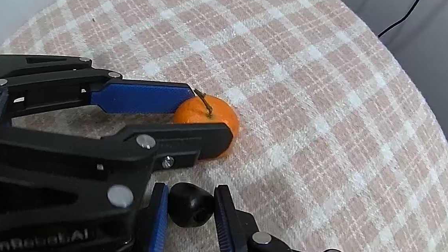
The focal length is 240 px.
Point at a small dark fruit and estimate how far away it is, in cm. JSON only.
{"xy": [190, 204], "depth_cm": 11.4}
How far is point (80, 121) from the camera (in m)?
0.165
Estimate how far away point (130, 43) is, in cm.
18.6
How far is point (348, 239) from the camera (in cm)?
12.2
